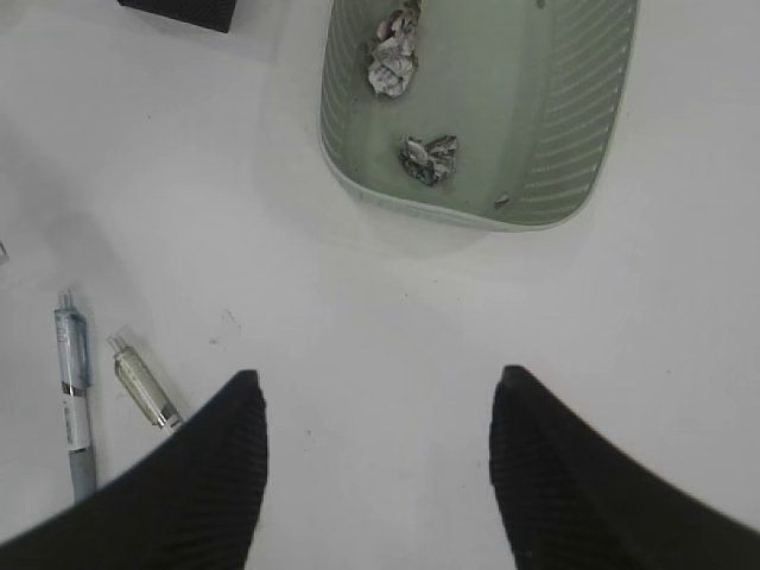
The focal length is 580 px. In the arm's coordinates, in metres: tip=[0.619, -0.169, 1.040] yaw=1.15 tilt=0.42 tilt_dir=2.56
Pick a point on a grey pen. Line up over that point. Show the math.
Grey pen: pixel (69, 321)
Spot straight below the gripper: (341, 295)
Error right in the image ≈ -0.163 m
Error up in the image ≈ -0.014 m
Image right, in the arm's axes = (cos(yaw), sin(yaw)) = (cos(1.15), sin(1.15)) = (0.408, 0.913)
Image up, in the arm's axes = (-sin(yaw), cos(yaw)) = (-0.913, 0.408)
Move = error right × image right + error up × image up = -0.163 × (0.408, 0.913) + (-0.014) × (-0.913, 0.408) = (-0.054, -0.155) m
Target = tip + move = (0.619, -0.169) + (-0.054, -0.155) = (0.565, -0.324) m
Distance to move = √((-0.054)² + (-0.155)²) = 0.164 m
Already lined up (within 0.02 m)? 0.164 ≥ 0.02, so no
